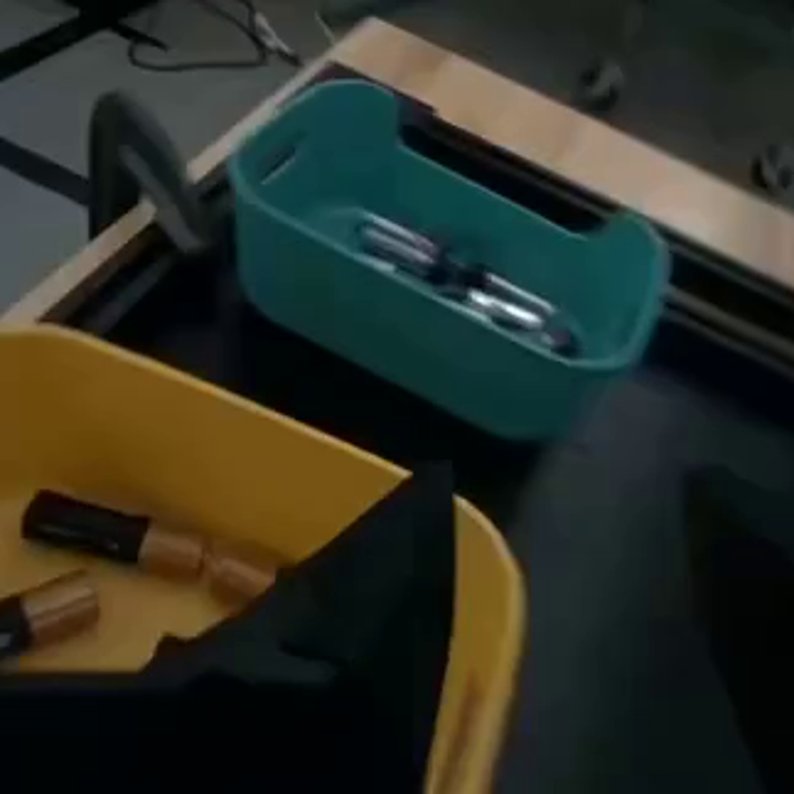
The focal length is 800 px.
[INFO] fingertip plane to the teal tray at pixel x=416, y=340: 6 in
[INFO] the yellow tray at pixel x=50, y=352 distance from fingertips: 6 in
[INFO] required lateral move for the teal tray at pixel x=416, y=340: left
